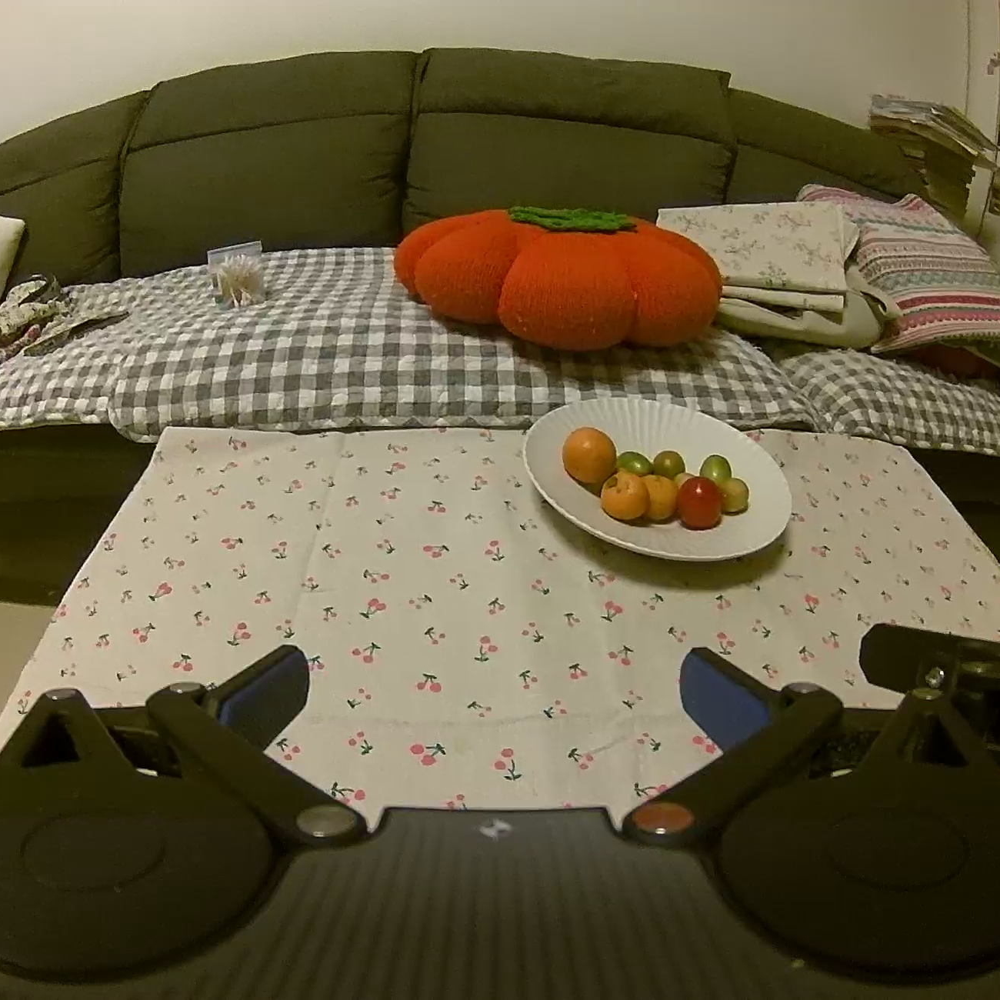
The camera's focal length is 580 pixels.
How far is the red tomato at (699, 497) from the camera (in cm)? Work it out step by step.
Actual size ≈ 3.9 cm
Edge pixels: (699, 476), (699, 528)
Apparent size = 528 - 476 = 52 px
Distance from the camera = focal length · actual size / apparent size = 580 · 3.9 / 52 = 43.5 cm
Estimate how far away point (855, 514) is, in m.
0.459
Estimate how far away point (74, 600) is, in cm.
33.6
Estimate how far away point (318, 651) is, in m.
0.328
